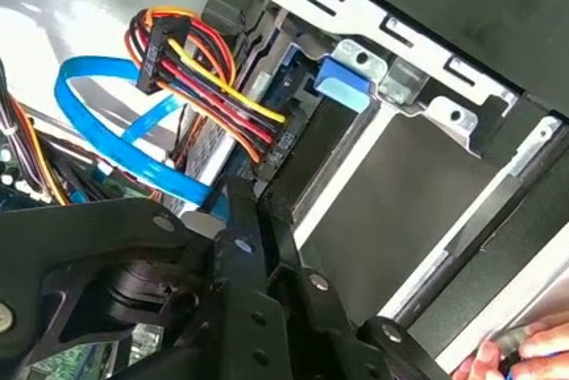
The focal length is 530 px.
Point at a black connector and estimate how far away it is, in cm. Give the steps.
Position in the image: (170, 27)
Endpoints: (149, 94), (174, 17)
Apparent size = √((174 − 149)² + (94 − 17)²) = 81 px
Actual size ≈ 2.5 cm
Distance from the camera = focal length × actual size ÷ apparent size = 530 × 2.5 ÷ 81 = 16.4 cm
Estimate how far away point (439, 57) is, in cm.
14.3
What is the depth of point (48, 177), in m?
0.27
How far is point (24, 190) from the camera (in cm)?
31.5
